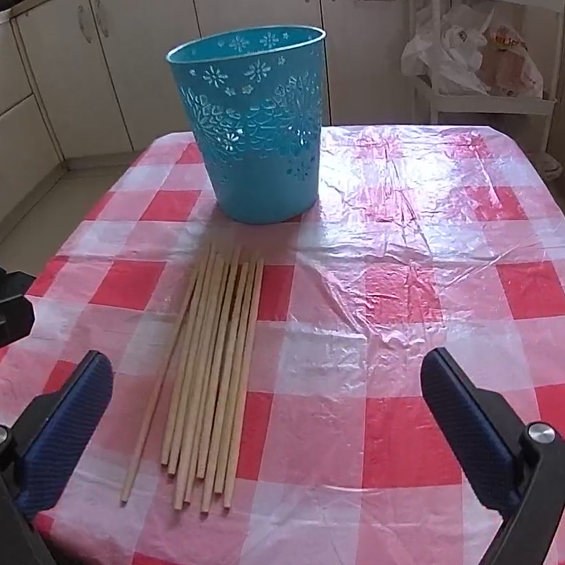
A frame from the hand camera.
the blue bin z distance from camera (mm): 258
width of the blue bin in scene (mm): 107
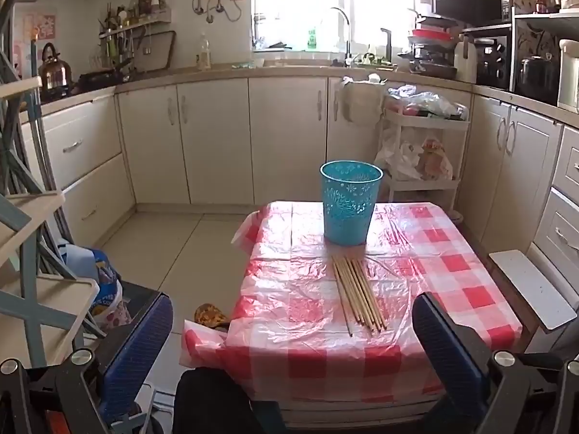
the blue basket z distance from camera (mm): 569
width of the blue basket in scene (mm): 109
